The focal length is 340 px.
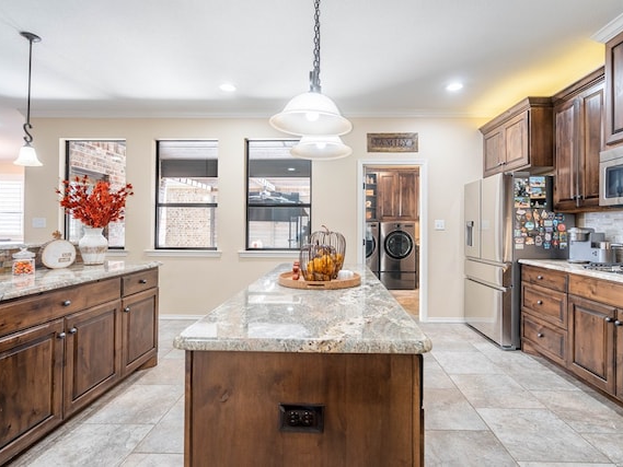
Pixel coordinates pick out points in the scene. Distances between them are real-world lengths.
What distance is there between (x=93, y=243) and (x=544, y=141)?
382 centimetres

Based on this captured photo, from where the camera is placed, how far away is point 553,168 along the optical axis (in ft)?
9.91

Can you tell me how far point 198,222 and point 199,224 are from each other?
30mm

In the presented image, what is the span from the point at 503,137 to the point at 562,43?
3.54 ft

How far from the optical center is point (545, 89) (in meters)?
3.31

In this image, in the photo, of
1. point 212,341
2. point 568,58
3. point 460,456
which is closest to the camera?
point 212,341

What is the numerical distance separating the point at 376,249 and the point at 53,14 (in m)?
5.06

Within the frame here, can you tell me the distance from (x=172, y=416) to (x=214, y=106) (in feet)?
10.4

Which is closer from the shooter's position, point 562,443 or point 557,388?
point 562,443

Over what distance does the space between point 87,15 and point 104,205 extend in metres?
1.26

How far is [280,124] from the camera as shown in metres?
1.66

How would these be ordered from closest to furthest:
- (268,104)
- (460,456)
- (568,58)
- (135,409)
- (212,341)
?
1. (212,341)
2. (460,456)
3. (135,409)
4. (568,58)
5. (268,104)

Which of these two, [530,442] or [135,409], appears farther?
[135,409]

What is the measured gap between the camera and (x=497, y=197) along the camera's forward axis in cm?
311

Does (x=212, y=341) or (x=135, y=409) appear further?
(x=135, y=409)

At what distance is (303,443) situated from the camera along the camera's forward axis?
3.06 feet

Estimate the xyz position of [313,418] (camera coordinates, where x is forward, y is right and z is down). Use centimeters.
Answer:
(93, 1, 51)

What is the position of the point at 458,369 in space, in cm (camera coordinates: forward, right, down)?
(266, 118, 109)

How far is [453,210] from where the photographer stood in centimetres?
396

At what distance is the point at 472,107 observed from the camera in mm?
3772

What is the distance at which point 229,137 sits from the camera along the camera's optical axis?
13.6ft

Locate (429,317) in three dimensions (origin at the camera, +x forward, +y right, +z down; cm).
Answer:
(399, 142, 101)

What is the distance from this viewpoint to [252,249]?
13.8 ft
